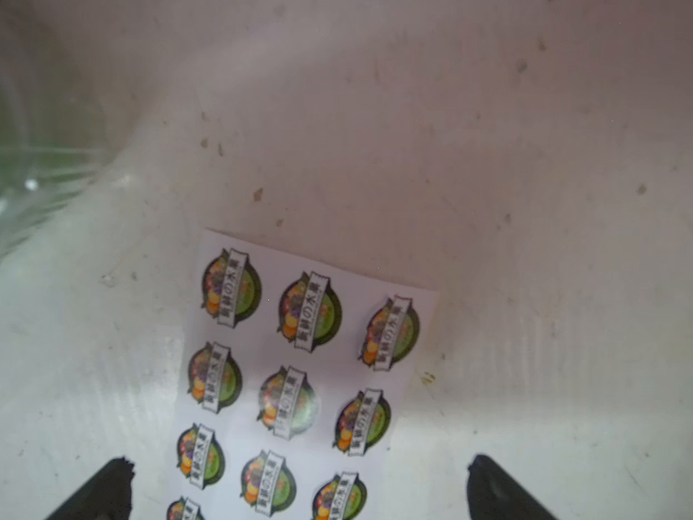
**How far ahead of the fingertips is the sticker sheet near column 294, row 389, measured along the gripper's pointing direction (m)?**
0.033

